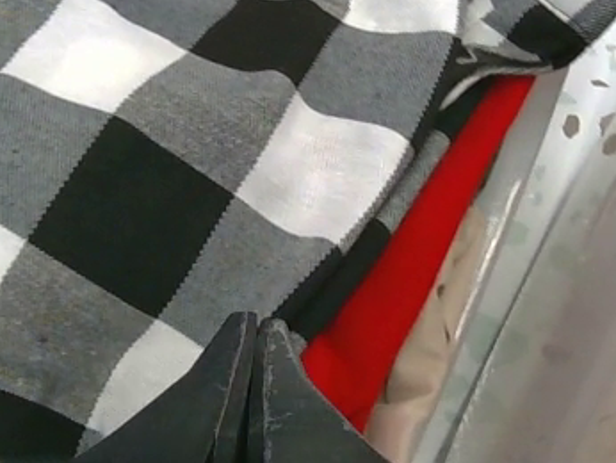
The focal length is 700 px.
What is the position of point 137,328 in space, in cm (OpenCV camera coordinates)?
(-4.5, 2.6, 18.5)

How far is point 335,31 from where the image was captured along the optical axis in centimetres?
22.3

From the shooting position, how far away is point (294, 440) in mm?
82

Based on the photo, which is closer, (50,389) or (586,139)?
(50,389)

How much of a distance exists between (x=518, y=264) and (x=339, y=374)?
183mm

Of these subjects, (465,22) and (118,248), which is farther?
(465,22)

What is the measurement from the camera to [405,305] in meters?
0.192

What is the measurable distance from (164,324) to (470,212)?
0.102 m

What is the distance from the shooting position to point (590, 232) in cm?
33.8

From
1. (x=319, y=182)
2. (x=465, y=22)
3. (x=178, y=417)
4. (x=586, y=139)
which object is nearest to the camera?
(x=178, y=417)

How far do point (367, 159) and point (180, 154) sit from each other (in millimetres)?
52

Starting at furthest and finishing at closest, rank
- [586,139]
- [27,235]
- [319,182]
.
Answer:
1. [586,139]
2. [319,182]
3. [27,235]

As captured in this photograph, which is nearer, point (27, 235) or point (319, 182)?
point (27, 235)

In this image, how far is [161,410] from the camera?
0.093 metres

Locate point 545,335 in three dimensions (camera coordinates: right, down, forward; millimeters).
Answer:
(108, 47, 319)

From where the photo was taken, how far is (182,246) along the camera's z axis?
0.187 metres

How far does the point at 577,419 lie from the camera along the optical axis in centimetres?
30.6

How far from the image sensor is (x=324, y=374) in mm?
173

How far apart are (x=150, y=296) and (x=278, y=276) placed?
3.5 cm

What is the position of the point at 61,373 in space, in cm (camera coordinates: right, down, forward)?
(-6.5, 3.7, 18.3)

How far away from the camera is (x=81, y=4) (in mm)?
208

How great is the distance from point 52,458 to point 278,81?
122 millimetres

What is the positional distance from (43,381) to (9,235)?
0.131 ft
